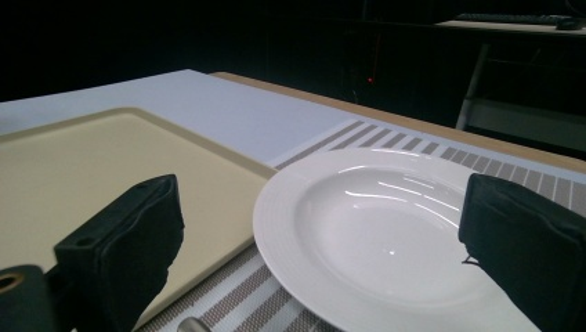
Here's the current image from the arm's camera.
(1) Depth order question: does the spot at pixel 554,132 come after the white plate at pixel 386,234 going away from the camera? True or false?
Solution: true
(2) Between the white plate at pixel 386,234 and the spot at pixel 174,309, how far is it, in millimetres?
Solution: 162
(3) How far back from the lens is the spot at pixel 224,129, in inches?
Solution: 17.2
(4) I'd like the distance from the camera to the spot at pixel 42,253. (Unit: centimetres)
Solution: 22.3
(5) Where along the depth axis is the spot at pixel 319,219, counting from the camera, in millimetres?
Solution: 250
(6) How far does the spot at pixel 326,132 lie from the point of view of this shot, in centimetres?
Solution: 43.1
